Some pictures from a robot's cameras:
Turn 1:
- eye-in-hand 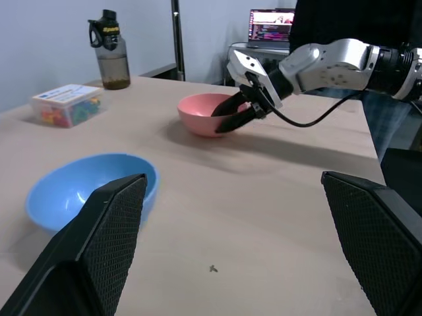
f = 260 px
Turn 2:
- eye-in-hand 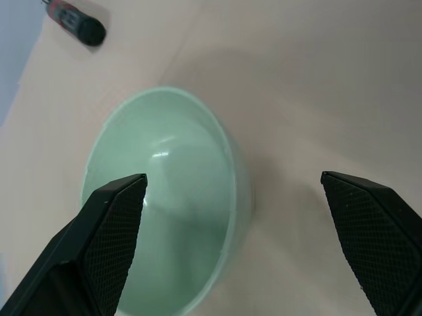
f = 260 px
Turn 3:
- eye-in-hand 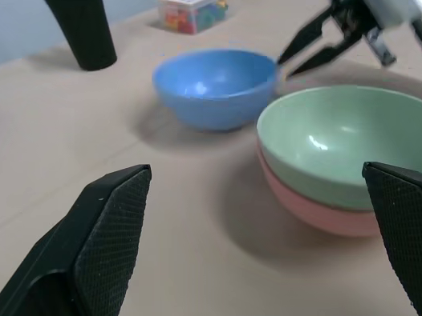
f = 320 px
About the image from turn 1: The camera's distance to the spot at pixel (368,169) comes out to 40cm.
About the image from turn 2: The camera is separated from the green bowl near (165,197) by 18cm.
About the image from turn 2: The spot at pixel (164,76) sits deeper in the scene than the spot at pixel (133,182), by 15cm.
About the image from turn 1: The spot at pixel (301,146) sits 45cm from the camera.
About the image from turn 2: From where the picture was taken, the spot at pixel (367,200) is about 7cm away.
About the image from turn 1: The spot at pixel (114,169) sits 35cm from the camera.
